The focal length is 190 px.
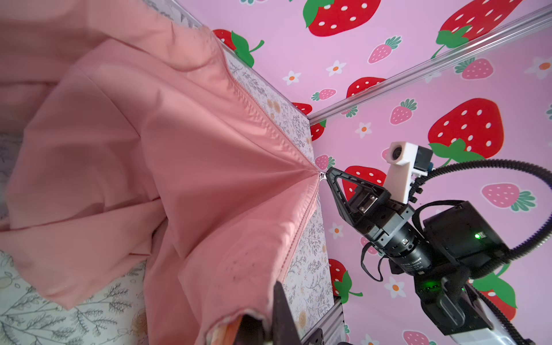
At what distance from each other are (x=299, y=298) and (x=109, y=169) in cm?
53.0

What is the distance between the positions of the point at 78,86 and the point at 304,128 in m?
0.698

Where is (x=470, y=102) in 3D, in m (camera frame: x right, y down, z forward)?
(0.623, -0.227, 0.594)

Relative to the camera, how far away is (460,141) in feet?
1.956

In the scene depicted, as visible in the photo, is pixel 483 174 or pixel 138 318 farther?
pixel 483 174

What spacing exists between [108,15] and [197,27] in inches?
10.27

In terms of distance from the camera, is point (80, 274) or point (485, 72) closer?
point (80, 274)

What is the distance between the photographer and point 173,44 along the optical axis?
25.2 cm

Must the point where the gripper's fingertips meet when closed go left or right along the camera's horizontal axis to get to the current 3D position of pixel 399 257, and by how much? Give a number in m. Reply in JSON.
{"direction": "right", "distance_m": 0.195}

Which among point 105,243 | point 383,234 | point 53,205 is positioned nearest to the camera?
point 53,205

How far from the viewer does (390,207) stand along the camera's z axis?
26.2cm

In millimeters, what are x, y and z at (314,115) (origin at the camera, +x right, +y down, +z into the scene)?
(217, -286, 894)

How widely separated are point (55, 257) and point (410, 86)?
38.00 inches

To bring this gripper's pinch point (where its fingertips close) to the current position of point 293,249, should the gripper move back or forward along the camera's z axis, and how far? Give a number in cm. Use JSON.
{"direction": "forward", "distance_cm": 2.4}

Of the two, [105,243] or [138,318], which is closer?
[105,243]

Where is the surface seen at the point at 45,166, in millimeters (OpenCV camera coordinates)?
(-216, -14, 188)

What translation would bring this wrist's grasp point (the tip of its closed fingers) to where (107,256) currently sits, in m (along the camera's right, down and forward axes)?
(-0.182, 0.028, 0.125)

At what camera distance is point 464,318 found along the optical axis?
26.1 cm

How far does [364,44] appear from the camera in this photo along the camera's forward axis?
572 millimetres

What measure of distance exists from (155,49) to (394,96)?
796 millimetres

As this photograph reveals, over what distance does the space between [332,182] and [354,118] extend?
64.2 centimetres

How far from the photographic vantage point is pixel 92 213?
214 millimetres

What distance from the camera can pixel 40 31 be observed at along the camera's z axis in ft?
0.639

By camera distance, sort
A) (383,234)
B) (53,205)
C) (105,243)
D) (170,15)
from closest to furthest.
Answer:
1. (53,205)
2. (105,243)
3. (383,234)
4. (170,15)

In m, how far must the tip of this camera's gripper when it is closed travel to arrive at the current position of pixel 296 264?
0.508

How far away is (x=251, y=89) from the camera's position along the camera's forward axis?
0.550m

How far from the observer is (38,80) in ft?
0.643
